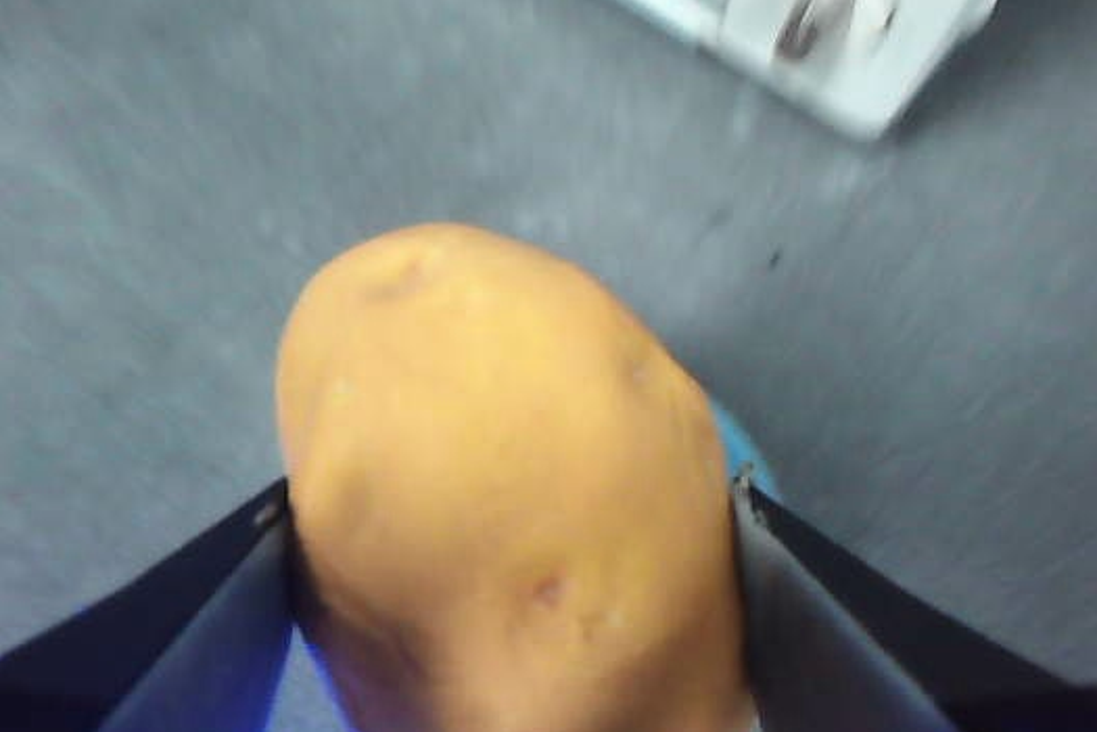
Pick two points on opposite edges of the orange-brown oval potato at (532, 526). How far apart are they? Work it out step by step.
True span ≈ 5.3 cm
Endpoints: (301, 550), (726, 506)
Span in pixels = √((726 - 301)² + (550 - 506)²) = 427 px
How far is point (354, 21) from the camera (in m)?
0.360
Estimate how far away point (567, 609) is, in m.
0.101
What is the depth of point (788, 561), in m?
0.113
